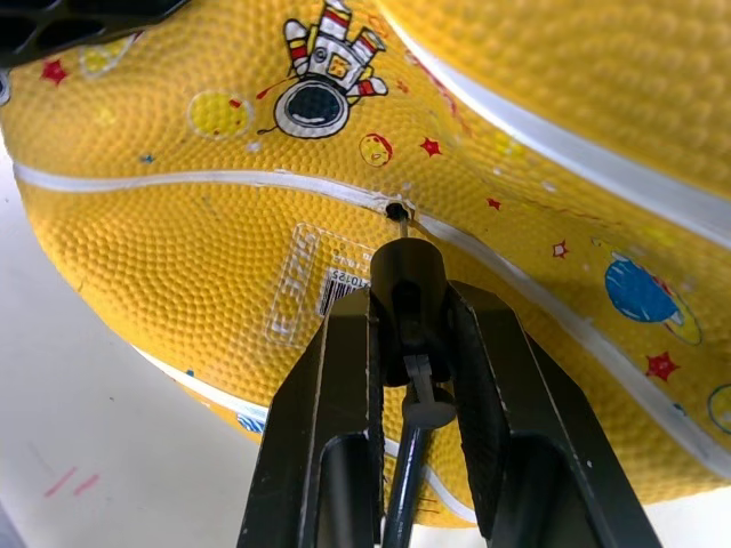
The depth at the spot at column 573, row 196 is 6.4 cm.
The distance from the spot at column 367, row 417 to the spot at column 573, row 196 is 4.3 cm.
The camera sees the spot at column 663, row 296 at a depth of 8.2 cm.
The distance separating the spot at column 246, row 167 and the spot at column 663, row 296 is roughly 9.5 cm.
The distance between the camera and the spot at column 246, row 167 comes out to 11.2 cm.
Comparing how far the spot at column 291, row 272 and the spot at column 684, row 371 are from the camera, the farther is the spot at column 291, row 272.
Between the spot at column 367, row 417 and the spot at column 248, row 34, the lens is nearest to the spot at column 367, row 417.
